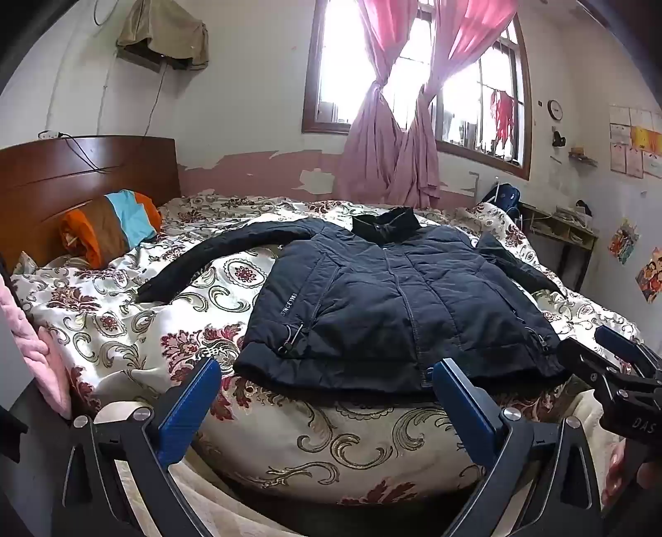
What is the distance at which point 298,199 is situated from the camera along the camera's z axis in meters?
1.588

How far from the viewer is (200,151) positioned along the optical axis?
140.3 cm

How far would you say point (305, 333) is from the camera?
0.317m

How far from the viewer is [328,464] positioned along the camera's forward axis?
0.778ft

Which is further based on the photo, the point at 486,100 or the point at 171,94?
the point at 486,100

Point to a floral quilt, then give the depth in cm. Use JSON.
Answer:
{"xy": [331, 437], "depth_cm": 25.6}

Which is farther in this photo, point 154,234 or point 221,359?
point 154,234

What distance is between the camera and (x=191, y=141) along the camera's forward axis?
1.359 m

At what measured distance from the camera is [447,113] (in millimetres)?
1344

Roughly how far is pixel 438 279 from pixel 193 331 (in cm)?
41.1

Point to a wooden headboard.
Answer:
[83, 181]

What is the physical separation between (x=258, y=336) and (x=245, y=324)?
0.067 m

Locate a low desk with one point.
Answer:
(562, 235)

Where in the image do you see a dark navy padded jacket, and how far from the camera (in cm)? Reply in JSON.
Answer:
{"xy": [393, 298], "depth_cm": 36.1}

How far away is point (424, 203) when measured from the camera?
1.524 meters

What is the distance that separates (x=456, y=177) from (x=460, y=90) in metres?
0.726

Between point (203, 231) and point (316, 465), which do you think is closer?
point (316, 465)

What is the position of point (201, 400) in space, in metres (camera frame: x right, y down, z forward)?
(-0.050, 0.045, 0.086)

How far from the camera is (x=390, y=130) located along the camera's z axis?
4.411 ft

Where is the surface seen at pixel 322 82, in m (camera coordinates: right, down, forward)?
(-0.023, -1.339, 1.275)

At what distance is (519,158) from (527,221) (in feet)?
2.260
